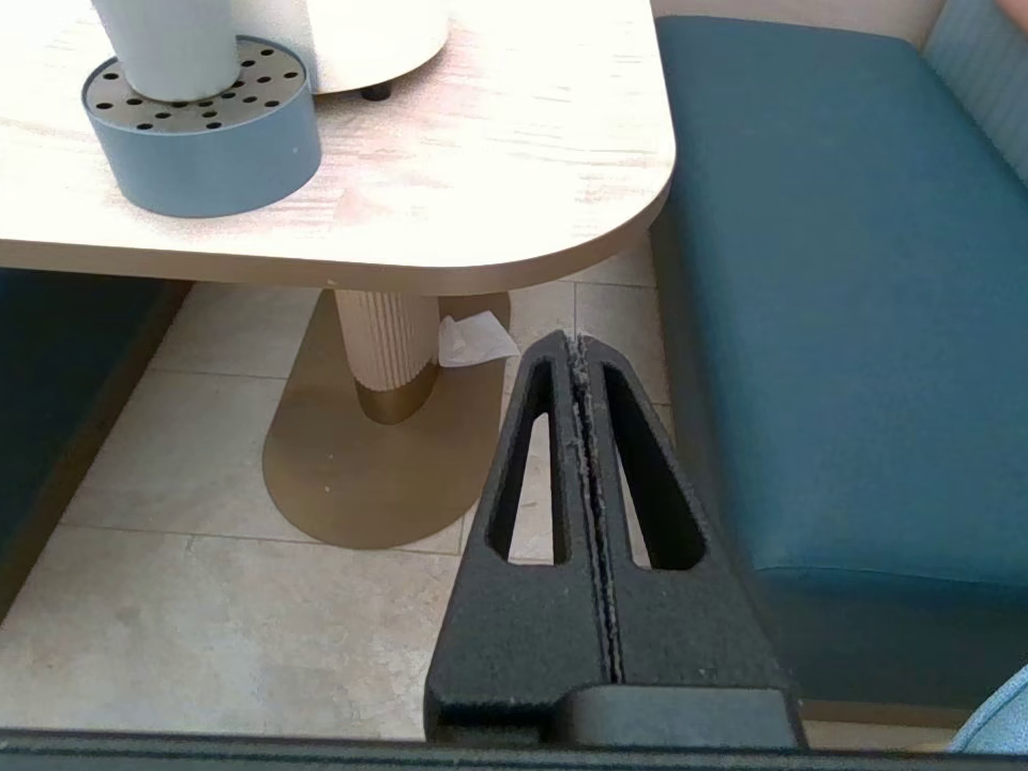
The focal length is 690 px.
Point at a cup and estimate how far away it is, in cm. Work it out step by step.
Location: (163, 47)
Opposite edges: (115, 51), (237, 51)
Span in the image = 237 - 115 = 122 px
True span: about 6.0 cm
Distance = focal length * true span / span in the image = 690 * 6.0 / 122 = 33.9 cm
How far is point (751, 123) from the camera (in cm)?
103.8
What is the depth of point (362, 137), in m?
0.43
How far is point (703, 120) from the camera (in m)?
1.04
